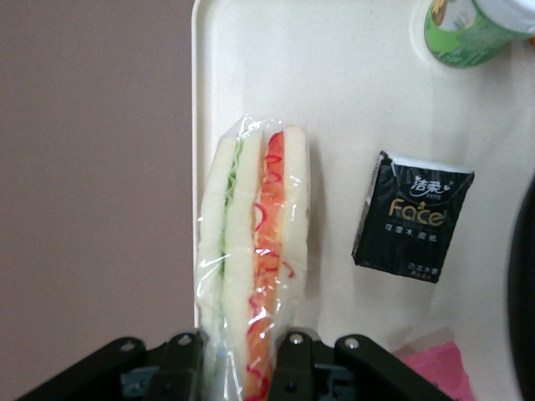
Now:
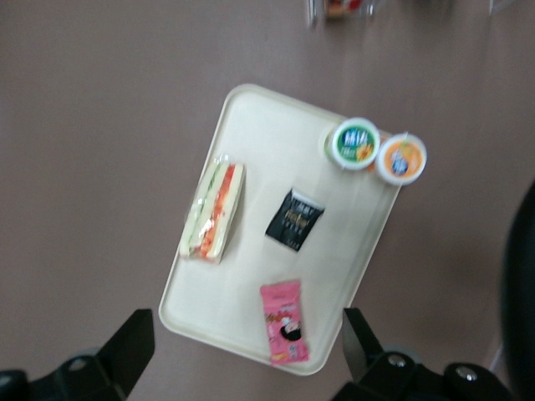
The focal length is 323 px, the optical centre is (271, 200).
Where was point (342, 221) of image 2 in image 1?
[511, 189]
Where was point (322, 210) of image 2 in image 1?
[471, 173]
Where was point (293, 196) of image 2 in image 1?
[397, 165]
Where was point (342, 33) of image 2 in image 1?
out of view
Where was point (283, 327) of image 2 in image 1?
out of view
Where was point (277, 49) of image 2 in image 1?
out of view
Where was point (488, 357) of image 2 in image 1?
out of view
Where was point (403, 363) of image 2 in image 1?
on the gripper
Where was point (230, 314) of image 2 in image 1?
out of view
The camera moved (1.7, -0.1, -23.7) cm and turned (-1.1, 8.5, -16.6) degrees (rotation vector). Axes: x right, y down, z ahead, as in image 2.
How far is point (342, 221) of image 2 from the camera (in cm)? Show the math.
In image 1: (511, 189)
Lens distortion: small
With the camera's turn undone = (511, 189) rotated by (1.1, -8.5, 16.6) degrees = (439, 240)
Disparity in x = 439 - 342 = 97 px
Pixels from centre = 439 - 271 = 168 px
Depth = (focal length * move right - pixels from centre * move ahead) / disparity = (323 * 1.7 - 168 * (-23.7)) / 97 = (549.1 - (-3981.6)) / 97 = 4530.7 / 97 = 46.7 cm
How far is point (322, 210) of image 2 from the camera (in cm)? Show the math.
In image 1: (471, 173)
Lens distortion: small
With the camera's turn undone = (471, 173) rotated by (1.1, -8.5, 16.6) degrees = (411, 216)
Disparity in x = 411 - 322 = 89 px
Pixels from centre = 411 - 271 = 140 px
Depth = (focal length * move right - pixels from centre * move ahead) / disparity = (323 * 1.7 - 140 * (-23.7)) / 89 = (549.1 - (-3318)) / 89 = 3867.1 / 89 = 43.5 cm
